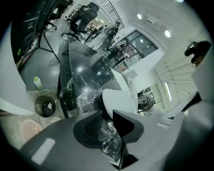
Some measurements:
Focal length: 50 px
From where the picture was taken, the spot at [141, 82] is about 368 cm away.
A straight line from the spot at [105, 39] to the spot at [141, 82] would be 389 cm long.
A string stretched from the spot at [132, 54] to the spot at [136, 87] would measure 300 cm.
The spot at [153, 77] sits 313 cm from the camera.
